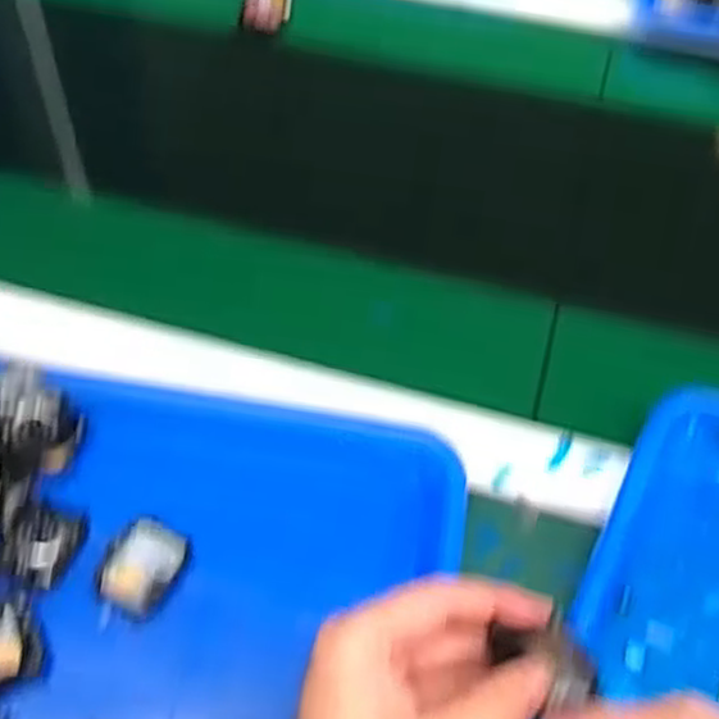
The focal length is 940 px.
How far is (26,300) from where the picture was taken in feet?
1.984

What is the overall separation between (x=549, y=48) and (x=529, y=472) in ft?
1.239

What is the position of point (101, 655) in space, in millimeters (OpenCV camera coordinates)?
(-123, 139, 454)

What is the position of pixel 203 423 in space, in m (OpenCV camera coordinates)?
(-0.086, 0.034, 0.515)

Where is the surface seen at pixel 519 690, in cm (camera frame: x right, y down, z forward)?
(5.8, 11.9, 35.5)

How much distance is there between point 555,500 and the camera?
513 mm

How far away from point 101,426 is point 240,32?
400 millimetres

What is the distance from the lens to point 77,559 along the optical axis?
0.477 metres

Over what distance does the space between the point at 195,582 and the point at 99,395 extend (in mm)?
115

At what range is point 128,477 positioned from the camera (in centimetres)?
50.1

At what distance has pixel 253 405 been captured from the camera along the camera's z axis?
520 mm

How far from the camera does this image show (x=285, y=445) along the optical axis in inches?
20.15

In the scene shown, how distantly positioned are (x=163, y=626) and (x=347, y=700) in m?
0.152

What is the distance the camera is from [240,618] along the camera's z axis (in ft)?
1.532

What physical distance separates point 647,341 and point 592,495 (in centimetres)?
23.1

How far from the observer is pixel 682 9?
28.18 inches

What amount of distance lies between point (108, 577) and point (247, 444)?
3.87 inches

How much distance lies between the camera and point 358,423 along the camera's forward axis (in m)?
0.514
